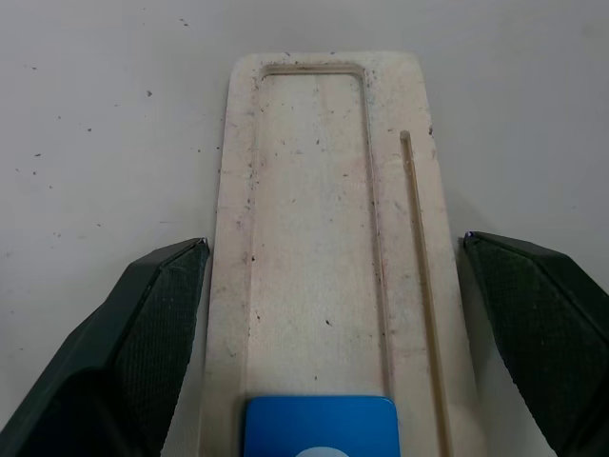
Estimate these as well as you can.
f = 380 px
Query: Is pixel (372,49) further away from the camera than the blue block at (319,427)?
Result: yes
